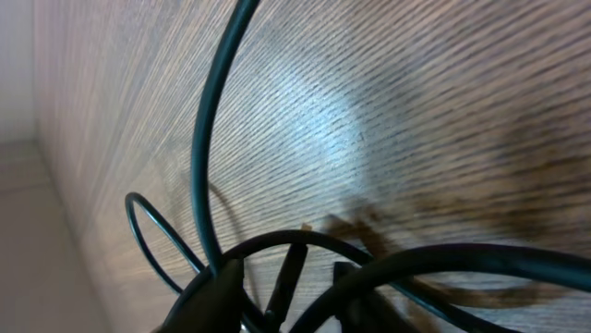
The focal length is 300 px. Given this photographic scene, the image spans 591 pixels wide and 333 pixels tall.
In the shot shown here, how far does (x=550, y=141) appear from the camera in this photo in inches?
2.97

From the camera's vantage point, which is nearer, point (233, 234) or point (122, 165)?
point (233, 234)

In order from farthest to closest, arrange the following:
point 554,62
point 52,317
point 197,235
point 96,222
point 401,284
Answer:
1. point 52,317
2. point 96,222
3. point 197,235
4. point 401,284
5. point 554,62

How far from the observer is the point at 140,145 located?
0.262m

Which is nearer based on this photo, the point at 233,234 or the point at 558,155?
the point at 558,155

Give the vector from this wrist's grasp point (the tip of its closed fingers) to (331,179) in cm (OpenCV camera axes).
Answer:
(1.7, -2.9, 3.2)

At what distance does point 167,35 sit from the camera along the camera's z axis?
186 millimetres

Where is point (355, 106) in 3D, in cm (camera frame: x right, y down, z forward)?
(2.3, -2.2, 11.0)

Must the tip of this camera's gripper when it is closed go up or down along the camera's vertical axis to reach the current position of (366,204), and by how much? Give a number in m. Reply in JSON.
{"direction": "up", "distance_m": 0.019}

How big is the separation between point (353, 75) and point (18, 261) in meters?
0.826

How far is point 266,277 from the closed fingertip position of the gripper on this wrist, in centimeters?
9.2

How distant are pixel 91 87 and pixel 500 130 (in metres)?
0.365

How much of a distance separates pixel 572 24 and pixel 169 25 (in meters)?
0.187

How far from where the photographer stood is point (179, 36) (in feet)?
0.581

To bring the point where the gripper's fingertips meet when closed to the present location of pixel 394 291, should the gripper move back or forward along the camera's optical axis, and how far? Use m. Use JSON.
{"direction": "forward", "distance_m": 0.025}

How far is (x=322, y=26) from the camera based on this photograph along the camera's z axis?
11.1cm

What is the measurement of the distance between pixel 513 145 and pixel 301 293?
12.2 cm

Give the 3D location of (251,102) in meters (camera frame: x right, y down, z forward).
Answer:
(-0.020, -0.031, 0.148)

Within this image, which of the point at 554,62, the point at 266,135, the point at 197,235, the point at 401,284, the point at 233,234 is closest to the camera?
the point at 554,62

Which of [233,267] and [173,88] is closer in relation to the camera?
[233,267]

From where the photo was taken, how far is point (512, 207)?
0.278 ft

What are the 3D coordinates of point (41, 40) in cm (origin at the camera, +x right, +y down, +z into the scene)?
(-35.4, -17.6, 41.7)

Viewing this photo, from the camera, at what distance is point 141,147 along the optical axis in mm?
261

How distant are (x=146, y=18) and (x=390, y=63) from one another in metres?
0.177

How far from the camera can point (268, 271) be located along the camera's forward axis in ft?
0.578

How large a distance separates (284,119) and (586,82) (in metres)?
0.098

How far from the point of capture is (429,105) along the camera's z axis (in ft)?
0.304
